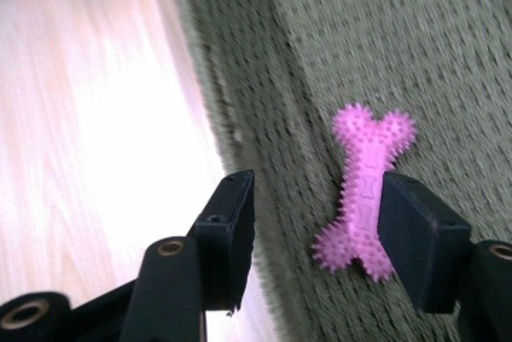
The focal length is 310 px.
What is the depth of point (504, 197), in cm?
22.4
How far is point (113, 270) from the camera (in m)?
0.244
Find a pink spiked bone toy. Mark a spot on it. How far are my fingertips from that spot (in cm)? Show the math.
Where the fingertips would meet: pixel (311, 188), depth ~ 11.2 cm
Pink spiked bone toy: pixel (374, 140), depth ~ 21.1 cm
Forward = object depth - fingertip depth = 21.1 - 11.2 = 9.9 cm
Right of the fingertips ~ 5.1 cm
Down from the fingertips ~ -2.7 cm
Distance = sqrt(forward**2 + right**2 + down**2) = sqrt(9.9**2 + 5.1**2 + (-2.7)**2) = 11.5 cm
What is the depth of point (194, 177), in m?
0.252
